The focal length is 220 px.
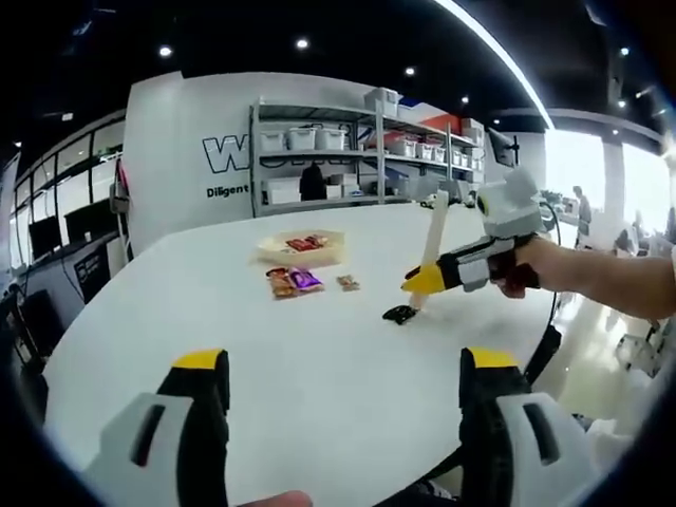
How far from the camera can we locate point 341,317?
0.272m

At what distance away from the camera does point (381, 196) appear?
251.7 cm

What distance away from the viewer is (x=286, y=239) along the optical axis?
1.869 ft

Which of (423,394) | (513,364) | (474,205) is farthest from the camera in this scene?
(474,205)

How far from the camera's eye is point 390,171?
305.2 cm

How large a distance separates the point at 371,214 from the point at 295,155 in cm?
189.9

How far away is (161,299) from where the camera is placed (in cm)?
29.3

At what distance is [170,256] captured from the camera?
531 millimetres

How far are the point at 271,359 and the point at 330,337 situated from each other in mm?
69

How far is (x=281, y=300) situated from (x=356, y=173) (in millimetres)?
2720

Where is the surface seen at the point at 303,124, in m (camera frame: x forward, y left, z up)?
(2.493, 0.490, 1.660)

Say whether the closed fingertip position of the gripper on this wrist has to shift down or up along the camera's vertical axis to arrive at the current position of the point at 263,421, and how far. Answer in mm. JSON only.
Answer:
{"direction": "down", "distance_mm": 79}

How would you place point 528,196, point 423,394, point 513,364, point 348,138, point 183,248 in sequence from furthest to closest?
1. point 348,138
2. point 183,248
3. point 528,196
4. point 423,394
5. point 513,364

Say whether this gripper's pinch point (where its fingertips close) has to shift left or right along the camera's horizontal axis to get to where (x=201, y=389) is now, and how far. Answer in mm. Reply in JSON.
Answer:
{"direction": "left", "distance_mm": 52}

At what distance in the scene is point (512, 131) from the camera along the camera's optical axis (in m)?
3.650

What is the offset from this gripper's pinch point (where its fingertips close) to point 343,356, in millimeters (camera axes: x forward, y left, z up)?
(80, -4, -51)

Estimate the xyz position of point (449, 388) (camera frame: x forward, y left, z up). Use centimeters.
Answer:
(15.1, -9.3, -11.6)

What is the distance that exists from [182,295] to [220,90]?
9.296 feet

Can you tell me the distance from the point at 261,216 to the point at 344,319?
2.331 meters

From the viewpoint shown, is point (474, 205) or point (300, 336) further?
point (474, 205)

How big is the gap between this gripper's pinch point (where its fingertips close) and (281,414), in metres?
0.088

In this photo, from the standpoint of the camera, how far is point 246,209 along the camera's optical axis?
2.480 m

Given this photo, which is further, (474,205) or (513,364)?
(474,205)

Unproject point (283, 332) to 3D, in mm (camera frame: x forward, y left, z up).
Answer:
(242, 68, -91)

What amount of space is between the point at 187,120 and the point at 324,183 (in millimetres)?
1925

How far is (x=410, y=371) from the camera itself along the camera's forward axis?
179 millimetres

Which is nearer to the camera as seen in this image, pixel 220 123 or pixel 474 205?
pixel 474 205
